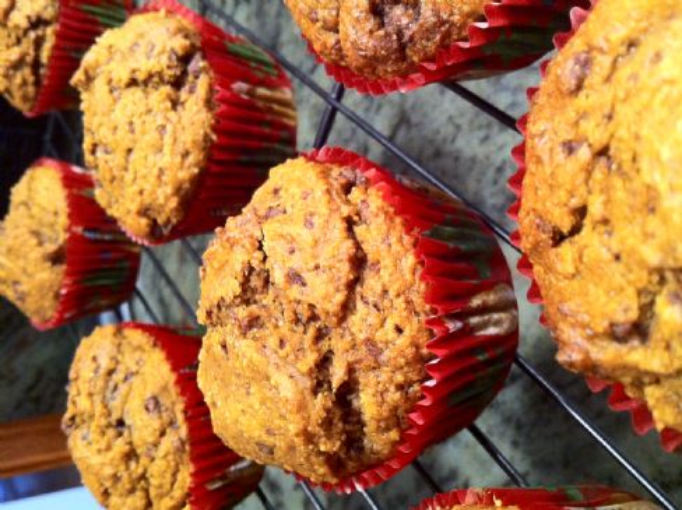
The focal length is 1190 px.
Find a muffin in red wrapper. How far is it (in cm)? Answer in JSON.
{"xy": [350, 322], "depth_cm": 25.0}
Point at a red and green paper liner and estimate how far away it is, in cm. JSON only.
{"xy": [450, 305], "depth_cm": 24.7}
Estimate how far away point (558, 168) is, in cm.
20.9
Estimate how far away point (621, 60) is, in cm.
20.3
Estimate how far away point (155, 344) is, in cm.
33.0
